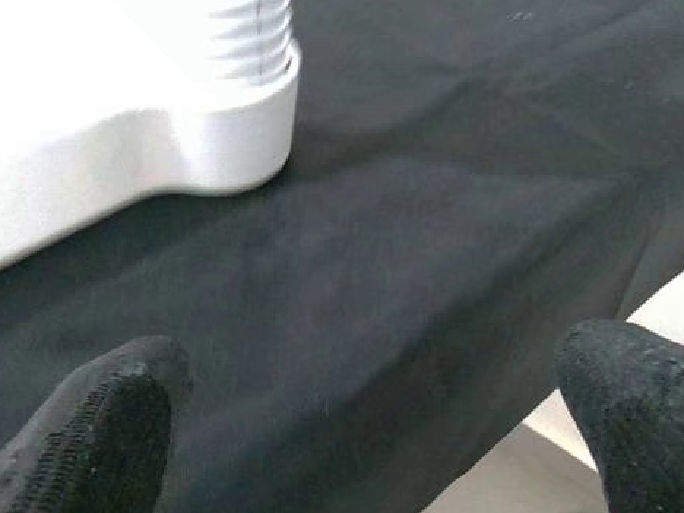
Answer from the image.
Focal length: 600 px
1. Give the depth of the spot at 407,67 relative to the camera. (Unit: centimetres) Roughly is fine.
About 36 centimetres.
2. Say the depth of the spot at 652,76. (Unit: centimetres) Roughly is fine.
Looks like 39 centimetres.
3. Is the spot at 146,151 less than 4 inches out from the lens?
No.
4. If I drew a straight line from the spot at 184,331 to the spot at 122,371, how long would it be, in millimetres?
Looks like 140 millimetres.
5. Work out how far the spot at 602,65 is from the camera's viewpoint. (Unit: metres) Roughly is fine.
I'd say 0.39 metres.
